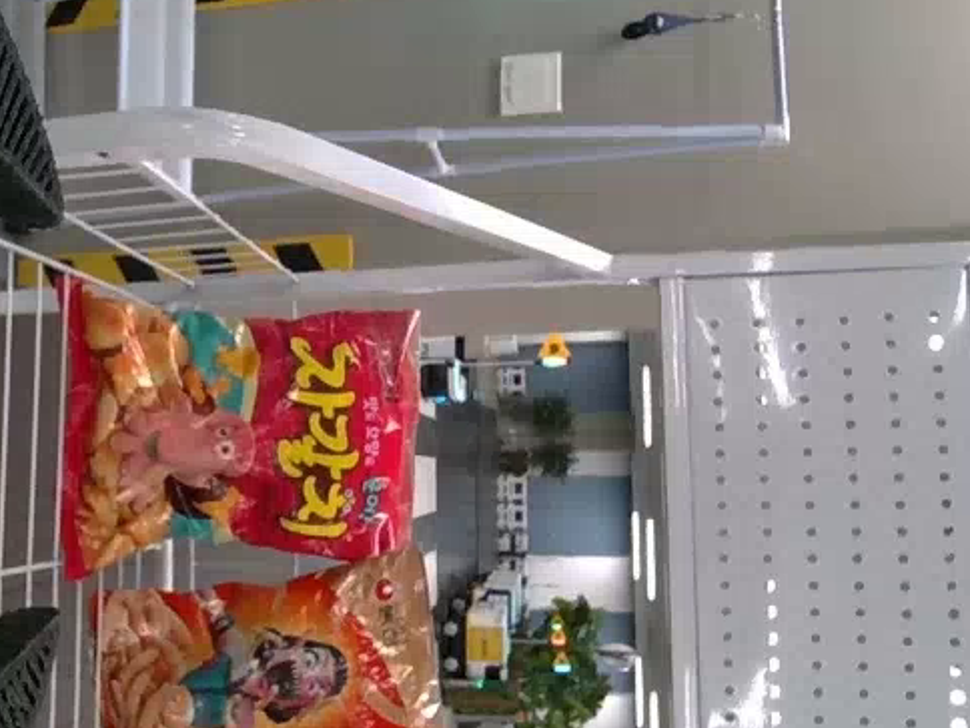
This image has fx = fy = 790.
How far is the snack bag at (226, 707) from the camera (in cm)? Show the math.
Physical span ~ 20.7 cm
Edge pixels: (105, 724), (436, 678)
Span in the image = sqrt((436 - 105)**2 + (724 - 678)**2) = 334 px
Distance = focal length * physical span / span in the image = 790 * 20.7 / 334 = 49.0 cm
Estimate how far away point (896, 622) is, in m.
0.462
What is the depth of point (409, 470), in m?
0.528
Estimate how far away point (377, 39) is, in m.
1.652
